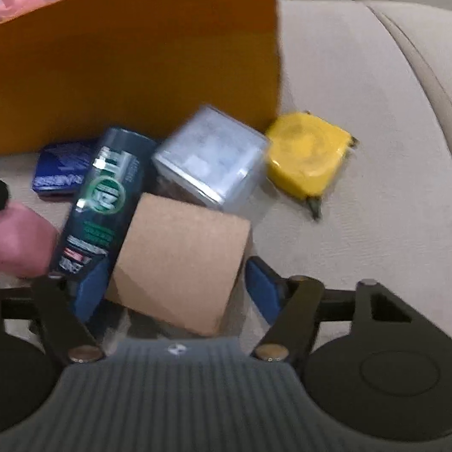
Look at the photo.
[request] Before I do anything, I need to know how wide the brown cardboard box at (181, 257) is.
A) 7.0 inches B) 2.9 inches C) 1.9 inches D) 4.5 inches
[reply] C
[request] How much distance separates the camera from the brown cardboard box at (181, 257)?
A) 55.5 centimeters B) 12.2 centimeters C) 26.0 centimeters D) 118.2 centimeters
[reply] B
